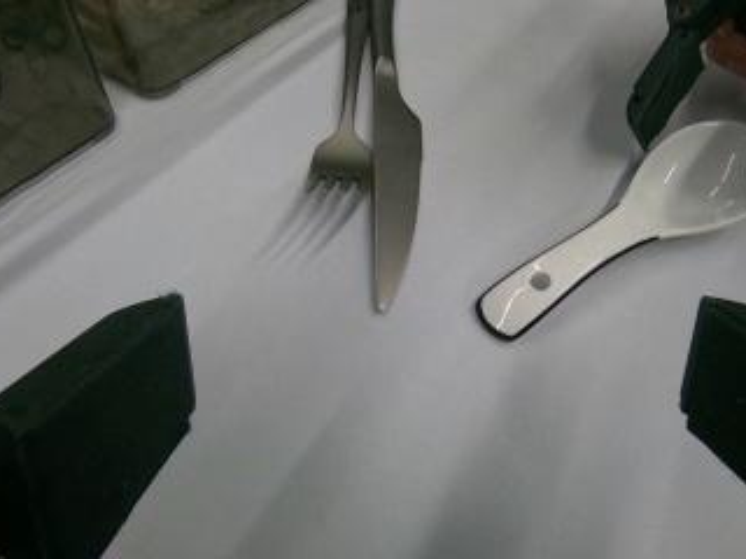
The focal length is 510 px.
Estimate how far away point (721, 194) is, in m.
0.182
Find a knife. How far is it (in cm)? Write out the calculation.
Pixel: (397, 145)
Edges: (373, 156), (420, 155)
Size in the image = sqrt((420 - 373)^2 + (156 - 155)^2) = 47 px
Real size: about 1.8 cm
Depth = focal length * real size / size in the image = 510 * 1.8 / 47 = 19.5 cm
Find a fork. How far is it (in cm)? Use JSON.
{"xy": [341, 168], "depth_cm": 18.8}
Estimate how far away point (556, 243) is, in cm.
17.9
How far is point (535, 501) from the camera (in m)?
0.127
